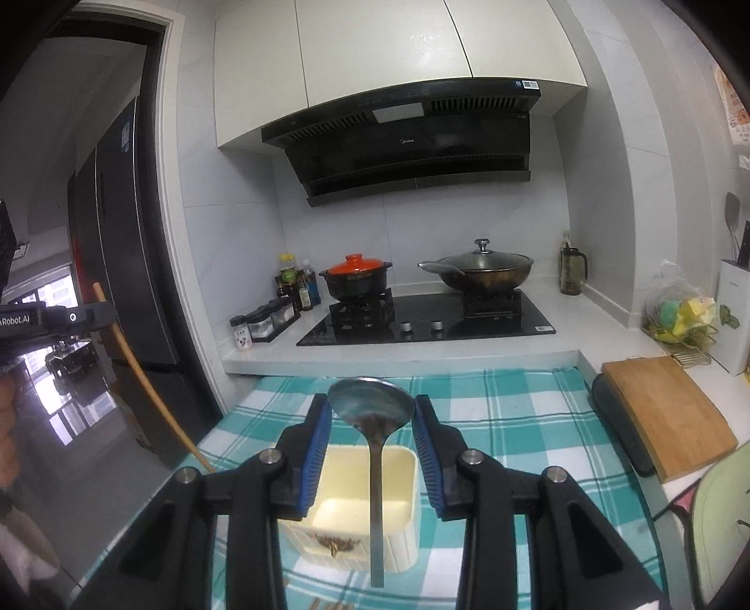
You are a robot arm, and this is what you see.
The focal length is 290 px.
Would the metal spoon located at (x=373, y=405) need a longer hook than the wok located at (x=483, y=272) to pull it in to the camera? no
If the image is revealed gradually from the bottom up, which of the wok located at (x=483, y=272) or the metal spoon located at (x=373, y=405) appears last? the wok
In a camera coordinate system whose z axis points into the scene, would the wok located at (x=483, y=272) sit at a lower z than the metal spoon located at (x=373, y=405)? no
